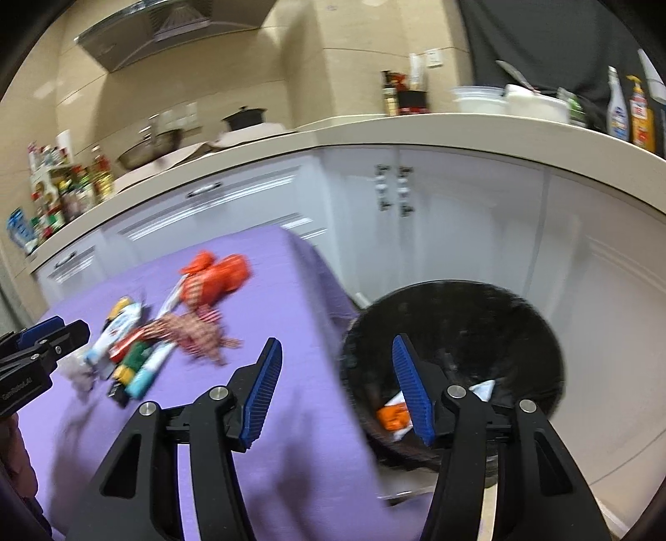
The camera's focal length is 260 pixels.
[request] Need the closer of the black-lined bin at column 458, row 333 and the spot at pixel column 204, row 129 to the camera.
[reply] the black-lined bin at column 458, row 333
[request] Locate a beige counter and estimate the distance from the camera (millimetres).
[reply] column 458, row 129, 326 mm
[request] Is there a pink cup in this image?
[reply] no
